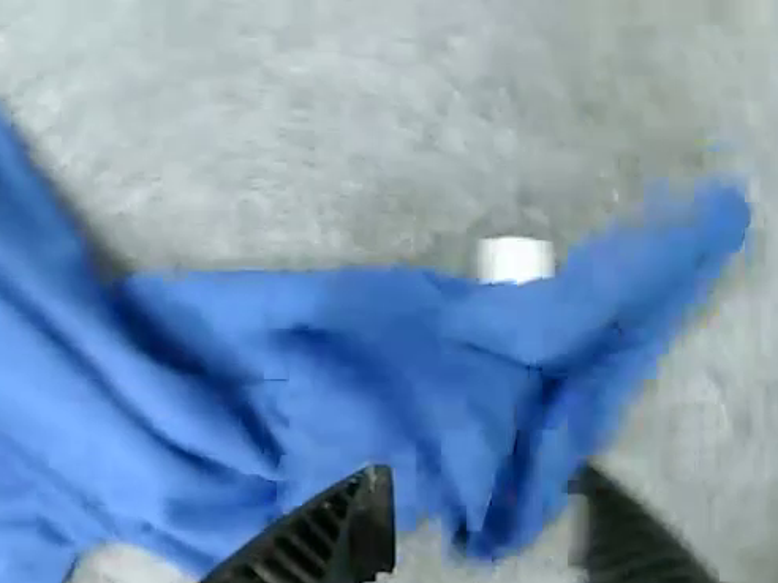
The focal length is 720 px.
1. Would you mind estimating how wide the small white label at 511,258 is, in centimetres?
1.7 centimetres
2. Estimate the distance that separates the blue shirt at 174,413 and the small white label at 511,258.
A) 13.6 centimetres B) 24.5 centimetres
A) 13.6 centimetres
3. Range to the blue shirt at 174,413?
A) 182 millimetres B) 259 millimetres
B) 259 millimetres
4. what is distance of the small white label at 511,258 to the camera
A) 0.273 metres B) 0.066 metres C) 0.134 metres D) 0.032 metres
A) 0.273 metres
